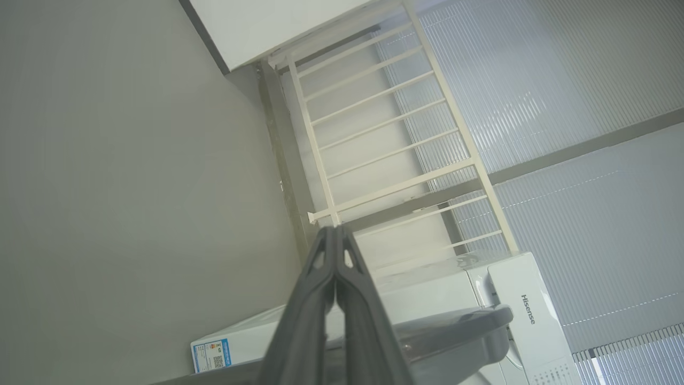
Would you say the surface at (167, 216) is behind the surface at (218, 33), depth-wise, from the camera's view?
nope
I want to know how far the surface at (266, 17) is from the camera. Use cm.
111.2
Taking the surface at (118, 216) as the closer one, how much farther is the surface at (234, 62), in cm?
62.2
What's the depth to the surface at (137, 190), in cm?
62.2
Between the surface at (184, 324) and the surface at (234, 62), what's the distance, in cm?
107.7
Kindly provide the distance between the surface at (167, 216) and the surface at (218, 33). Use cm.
88.4
